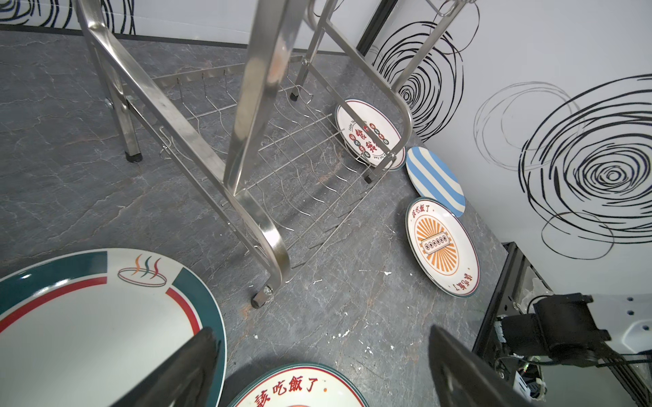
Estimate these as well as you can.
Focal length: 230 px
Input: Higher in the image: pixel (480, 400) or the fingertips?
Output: the fingertips
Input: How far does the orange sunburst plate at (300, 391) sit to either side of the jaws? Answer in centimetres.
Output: left: 2.4 centimetres
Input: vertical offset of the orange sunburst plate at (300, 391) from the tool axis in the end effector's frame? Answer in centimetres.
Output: down: 18.9 centimetres
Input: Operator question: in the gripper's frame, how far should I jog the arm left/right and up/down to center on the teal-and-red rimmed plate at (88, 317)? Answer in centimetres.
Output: left: 20.6 centimetres / down: 8.5 centimetres
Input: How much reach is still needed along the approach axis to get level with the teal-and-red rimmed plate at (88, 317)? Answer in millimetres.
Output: 80 millimetres
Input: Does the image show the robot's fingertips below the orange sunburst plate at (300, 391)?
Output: no
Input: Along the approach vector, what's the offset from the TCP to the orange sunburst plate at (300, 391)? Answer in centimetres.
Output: 7.5 centimetres
